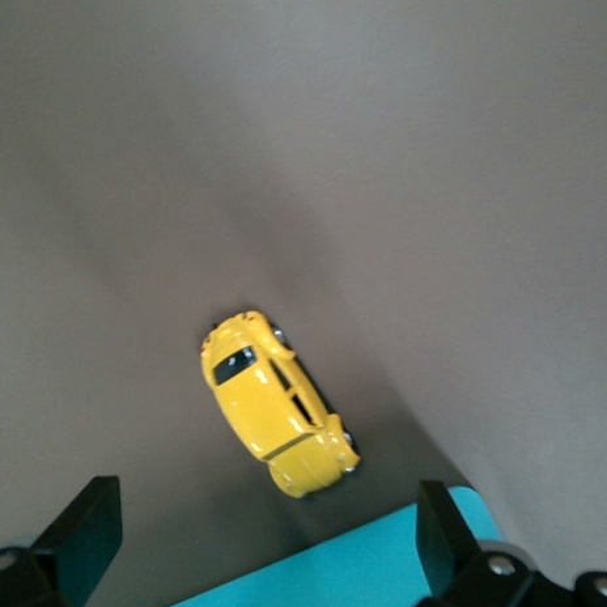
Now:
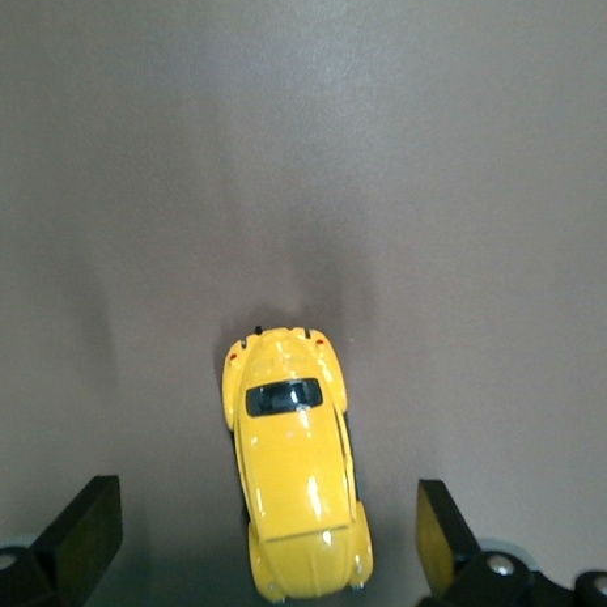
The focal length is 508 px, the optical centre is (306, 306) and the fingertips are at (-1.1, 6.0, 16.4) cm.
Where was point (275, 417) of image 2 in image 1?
[235, 378]
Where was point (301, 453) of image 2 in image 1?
[265, 395]
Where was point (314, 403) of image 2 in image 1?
[254, 360]
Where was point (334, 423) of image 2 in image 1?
[271, 368]
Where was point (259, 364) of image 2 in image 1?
[217, 347]
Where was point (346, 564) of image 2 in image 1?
[328, 459]
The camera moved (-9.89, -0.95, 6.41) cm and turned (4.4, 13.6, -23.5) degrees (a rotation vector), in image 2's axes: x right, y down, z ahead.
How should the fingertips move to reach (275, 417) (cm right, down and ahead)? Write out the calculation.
Match in image 1: (235, 378)
Lens distortion: small
Corrected for the turn = (235, 378) rotated by (-4.4, -13.6, 23.5) degrees = (73, 361)
Disparity in x = 73 - 275 = -202 px
Pixels from centre = 73 - 306 = -233 px
Depth = (focal length * move right - pixels from centre * move ahead) / disparity = (508 * (-9.89) - (-233) * 6.41) / (-202) = (-5024.12 - (-1493.53)) / (-202) = -3530.59 / (-202) = 17.5 cm
Right of the camera = (x - centre x) * depth / focal length = (275 - 306) * 17.5 / 508 = -1.1 cm
Down from the camera = (y - centre y) * depth / focal length = (417 - 306) * 17.5 / 508 = 3.8 cm
From the fingertips = (right, down, depth) - fingertips = (-1.1, 3.8, 17.5) - (-1.1, 6.0, 16.4) = (0.0, -2.2, 1.1) cm
Between the fingers? no
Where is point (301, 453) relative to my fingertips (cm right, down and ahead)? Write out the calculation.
Match in image 1: (265, 395)
Lens distortion: small
Corrected for the turn = (265, 395) rotated by (-4.4, -13.6, 23.5) degrees = (97, 390)
Disparity in x = 97 - 301 = -204 px
Pixels from centre = 97 - 306 = -209 px
Depth = (focal length * move right - pixels from centre * move ahead) / disparity = (508 * (-9.89) - (-209) * 6.41) / (-204) = (-5024.12 - (-1339.69)) / (-204) = -3684.43 / (-204) = 18.1 cm
Right of the camera = (x - centre x) * depth / focal length = (301 - 306) * 18.1 / 508 = -0.2 cm
Down from the camera = (y - centre y) * depth / focal length = (453 - 306) * 18.1 / 508 = 5.2 cm
From the fingertips = (right, down, depth) - fingertips = (-0.2, 5.2, 18.1) - (-1.1, 6.0, 16.4) = (0.9, -0.8, 1.7) cm
Between the fingers? no
